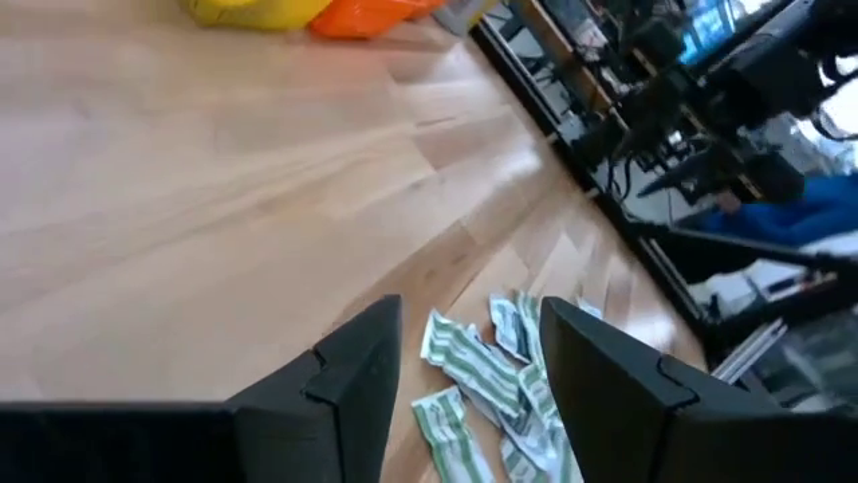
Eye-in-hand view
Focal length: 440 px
To aim at the green-striped packet near x=439, y=409, must I shift up or down in what my camera sees? Answer: Down.
How far sideways must you move the gripper to be aligned with the green-striped packet near x=439, y=409 (cm)? Answer: Left: 0.7 centimeters.
How far must I push the gripper forward so the fingertips line up with the green-striped packet near x=439, y=409 (cm)? Answer: Approximately 9.5 centimeters.
